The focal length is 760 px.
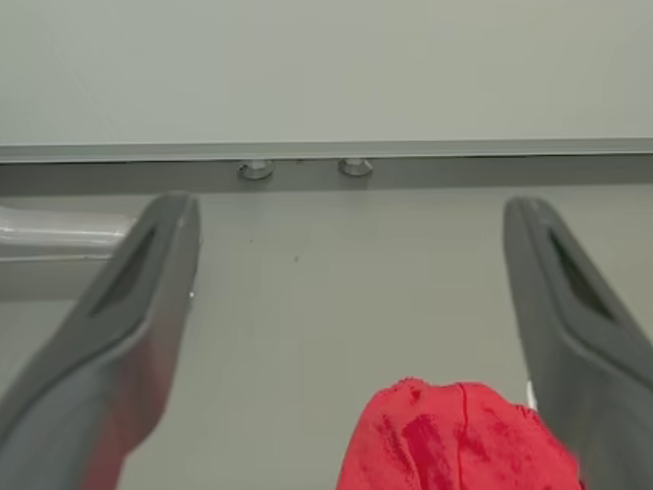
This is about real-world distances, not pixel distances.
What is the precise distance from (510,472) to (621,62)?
48.6 centimetres

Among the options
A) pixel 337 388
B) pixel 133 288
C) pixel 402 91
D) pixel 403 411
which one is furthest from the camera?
pixel 402 91

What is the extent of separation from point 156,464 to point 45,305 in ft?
0.64

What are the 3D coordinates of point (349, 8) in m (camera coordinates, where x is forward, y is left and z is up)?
(0.653, -0.022, 0.210)

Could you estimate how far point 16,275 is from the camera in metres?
0.71

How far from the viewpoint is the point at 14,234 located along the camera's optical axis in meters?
0.62

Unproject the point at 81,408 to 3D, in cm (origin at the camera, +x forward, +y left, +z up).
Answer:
(7.6, 2.4, -1.6)

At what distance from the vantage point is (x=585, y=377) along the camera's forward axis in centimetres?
8.2

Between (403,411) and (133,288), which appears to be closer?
(133,288)

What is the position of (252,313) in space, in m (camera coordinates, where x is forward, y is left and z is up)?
(0.699, 0.066, -0.061)

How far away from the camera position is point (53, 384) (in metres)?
0.08

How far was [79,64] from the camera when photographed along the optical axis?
66.3 cm

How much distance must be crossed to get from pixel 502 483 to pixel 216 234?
449 millimetres

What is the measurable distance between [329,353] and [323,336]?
0.02 metres

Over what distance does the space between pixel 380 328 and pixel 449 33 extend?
0.915 ft

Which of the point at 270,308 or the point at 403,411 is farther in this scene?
the point at 270,308

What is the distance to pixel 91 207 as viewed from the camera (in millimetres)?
784

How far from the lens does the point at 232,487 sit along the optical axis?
1.902ft

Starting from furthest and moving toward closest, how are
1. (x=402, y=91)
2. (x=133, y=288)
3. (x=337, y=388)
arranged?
(x=402, y=91) > (x=337, y=388) > (x=133, y=288)

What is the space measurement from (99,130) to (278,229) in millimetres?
203

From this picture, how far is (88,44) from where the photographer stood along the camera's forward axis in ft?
2.13

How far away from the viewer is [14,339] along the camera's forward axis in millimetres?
661

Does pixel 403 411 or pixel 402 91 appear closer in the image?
pixel 403 411
